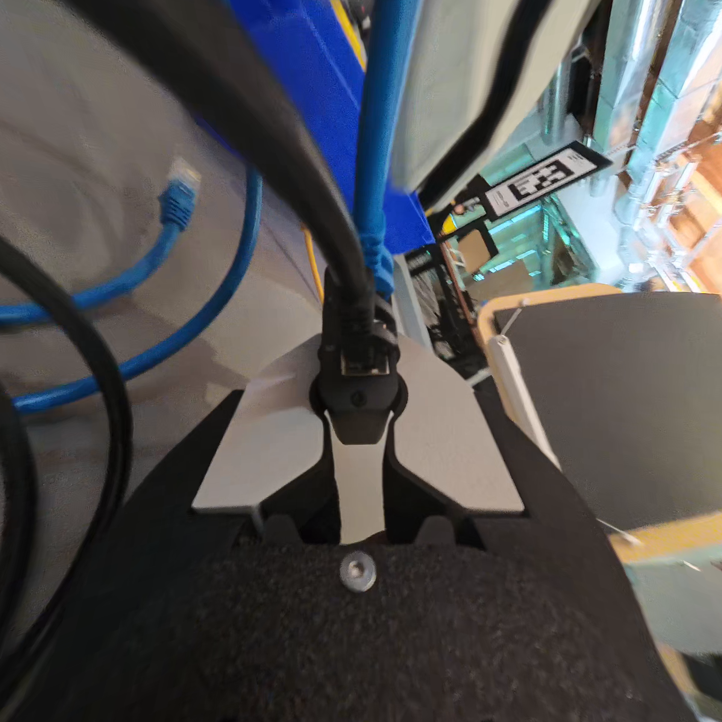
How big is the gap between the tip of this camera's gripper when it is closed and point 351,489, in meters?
0.134

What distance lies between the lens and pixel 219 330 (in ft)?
0.560

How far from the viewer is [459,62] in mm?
61

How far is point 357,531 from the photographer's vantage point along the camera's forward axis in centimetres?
21.6

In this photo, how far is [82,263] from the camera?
122mm

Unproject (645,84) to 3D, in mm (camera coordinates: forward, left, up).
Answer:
(3352, -3148, 3056)

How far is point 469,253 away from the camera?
2.720 m

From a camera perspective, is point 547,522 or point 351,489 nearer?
point 547,522

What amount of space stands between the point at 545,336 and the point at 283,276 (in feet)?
1.159

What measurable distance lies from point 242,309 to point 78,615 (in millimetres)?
165

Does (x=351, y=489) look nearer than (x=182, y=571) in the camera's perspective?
No

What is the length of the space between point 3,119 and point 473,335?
2.334 metres

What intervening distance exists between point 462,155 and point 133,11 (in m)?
0.082

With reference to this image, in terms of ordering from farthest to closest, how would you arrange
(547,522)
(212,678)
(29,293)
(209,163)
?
(209,163)
(29,293)
(547,522)
(212,678)

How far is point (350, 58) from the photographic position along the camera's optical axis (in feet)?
1.196

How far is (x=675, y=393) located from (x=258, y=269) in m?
0.529

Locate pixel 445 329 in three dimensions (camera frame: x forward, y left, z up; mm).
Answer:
(2904, -809, 301)

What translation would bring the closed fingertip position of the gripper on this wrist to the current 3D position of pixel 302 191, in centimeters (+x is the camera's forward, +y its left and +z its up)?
(-10.1, 0.7, 1.4)

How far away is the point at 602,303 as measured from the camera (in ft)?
1.437

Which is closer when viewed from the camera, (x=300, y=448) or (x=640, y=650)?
(x=640, y=650)

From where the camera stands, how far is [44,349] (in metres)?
0.103

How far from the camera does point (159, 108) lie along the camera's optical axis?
0.192 meters

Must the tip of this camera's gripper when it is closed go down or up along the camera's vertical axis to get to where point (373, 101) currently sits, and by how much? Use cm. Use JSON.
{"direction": "up", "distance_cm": 3.5}

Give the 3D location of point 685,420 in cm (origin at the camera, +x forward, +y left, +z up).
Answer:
(38.2, -41.0, -7.5)

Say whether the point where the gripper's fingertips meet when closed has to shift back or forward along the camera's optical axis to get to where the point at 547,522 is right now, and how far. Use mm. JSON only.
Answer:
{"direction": "back", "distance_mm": 83}

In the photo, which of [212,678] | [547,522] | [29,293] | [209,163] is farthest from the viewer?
[209,163]
